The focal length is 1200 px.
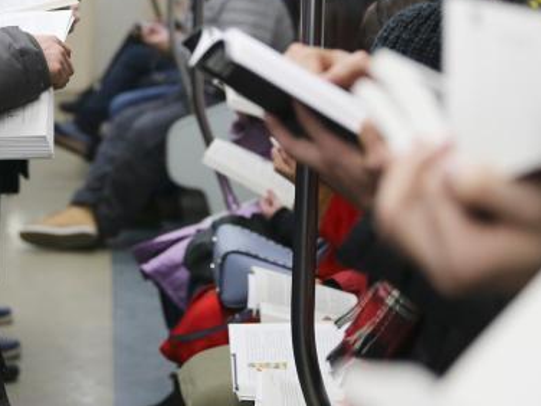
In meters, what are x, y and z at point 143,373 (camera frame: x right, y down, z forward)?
(-0.47, 0.63, 4.48)

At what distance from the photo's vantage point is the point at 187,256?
3.72 meters

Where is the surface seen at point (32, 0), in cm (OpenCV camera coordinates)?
(-54, -46, 268)

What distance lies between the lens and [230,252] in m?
3.28

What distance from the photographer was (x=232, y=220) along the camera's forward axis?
3645 millimetres

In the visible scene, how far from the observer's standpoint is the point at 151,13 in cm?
1098

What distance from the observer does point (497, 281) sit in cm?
96

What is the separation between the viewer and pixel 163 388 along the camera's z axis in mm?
4346

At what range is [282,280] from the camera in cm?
315

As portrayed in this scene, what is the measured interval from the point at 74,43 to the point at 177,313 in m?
7.24

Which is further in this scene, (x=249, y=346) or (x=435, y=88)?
(x=249, y=346)

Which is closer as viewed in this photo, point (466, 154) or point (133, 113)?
point (466, 154)

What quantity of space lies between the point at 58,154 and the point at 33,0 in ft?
20.0

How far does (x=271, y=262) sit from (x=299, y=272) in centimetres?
128

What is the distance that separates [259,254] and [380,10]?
0.75 metres

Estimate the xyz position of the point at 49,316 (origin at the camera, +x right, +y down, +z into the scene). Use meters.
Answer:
(-0.94, 0.48, 5.09)

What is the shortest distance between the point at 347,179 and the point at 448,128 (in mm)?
412

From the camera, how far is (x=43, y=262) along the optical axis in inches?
233

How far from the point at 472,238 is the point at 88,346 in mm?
3957

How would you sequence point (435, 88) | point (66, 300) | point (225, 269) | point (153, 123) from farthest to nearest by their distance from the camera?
point (153, 123) → point (66, 300) → point (225, 269) → point (435, 88)

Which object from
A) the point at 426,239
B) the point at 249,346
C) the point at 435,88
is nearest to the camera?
the point at 426,239

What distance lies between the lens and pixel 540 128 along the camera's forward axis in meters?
0.87

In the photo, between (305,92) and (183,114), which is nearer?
(305,92)
